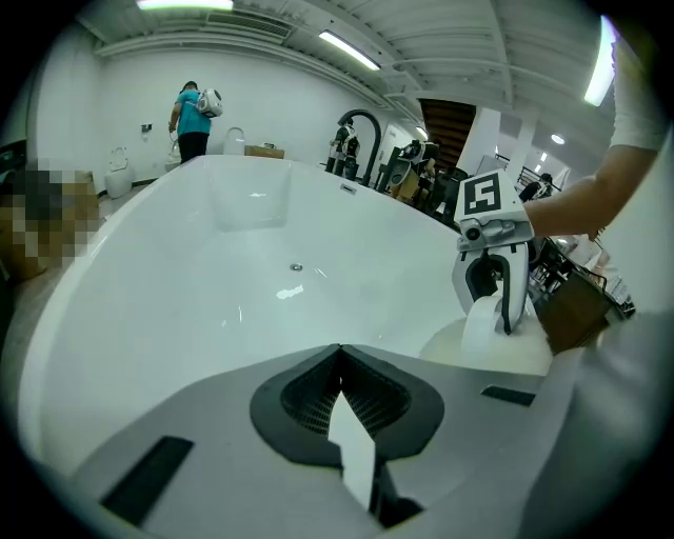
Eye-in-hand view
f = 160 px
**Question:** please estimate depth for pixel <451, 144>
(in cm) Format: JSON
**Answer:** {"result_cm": 285.4}

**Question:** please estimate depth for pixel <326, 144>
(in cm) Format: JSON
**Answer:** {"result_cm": 317.4}

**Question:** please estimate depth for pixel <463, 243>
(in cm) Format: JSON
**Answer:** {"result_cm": 18.7}

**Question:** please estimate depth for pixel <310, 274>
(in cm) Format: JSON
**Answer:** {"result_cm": 78.0}

